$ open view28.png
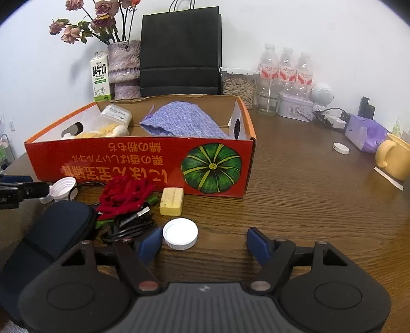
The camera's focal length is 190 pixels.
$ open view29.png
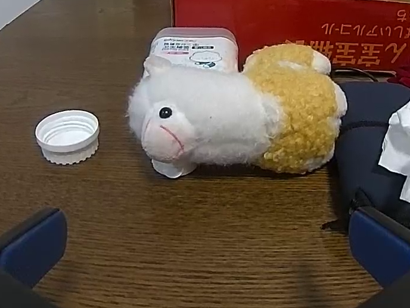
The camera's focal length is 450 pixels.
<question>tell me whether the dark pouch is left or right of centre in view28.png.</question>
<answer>Left</answer>
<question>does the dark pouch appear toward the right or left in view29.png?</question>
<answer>Right</answer>
